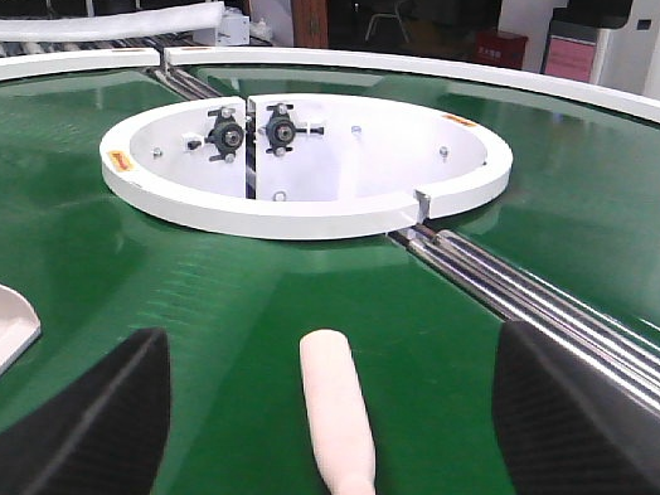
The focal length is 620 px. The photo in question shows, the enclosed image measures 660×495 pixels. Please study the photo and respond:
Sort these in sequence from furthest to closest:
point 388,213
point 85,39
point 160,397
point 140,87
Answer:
point 85,39, point 140,87, point 388,213, point 160,397

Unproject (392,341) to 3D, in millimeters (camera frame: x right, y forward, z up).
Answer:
(57, 582, -87)

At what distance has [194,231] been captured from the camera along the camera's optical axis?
752 mm

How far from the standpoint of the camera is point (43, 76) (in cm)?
142.6

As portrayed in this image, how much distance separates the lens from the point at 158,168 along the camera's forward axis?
1.035m

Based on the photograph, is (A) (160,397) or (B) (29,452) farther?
(A) (160,397)

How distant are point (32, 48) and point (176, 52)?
0.615 meters

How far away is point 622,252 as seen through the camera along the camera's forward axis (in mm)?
773

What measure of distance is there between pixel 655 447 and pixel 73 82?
1.508 meters

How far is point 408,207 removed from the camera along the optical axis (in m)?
0.775

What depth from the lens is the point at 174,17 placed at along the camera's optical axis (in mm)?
2007

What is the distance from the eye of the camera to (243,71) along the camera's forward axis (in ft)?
5.400

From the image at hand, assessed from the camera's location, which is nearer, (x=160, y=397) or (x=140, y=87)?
(x=160, y=397)

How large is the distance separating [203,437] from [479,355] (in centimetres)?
25.2

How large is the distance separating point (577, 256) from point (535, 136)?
1.734 feet

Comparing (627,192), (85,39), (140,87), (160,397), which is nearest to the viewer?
(160,397)

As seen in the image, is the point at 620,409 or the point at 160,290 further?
the point at 160,290

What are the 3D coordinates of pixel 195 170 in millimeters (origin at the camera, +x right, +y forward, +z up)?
(-245, 1143, 141)

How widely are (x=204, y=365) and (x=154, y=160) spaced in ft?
1.905

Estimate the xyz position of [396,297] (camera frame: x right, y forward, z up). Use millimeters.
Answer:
(68, 648, -52)

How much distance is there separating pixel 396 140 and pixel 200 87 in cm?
50.1

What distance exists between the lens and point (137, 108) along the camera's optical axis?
123.4 centimetres

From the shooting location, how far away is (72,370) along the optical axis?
522 mm
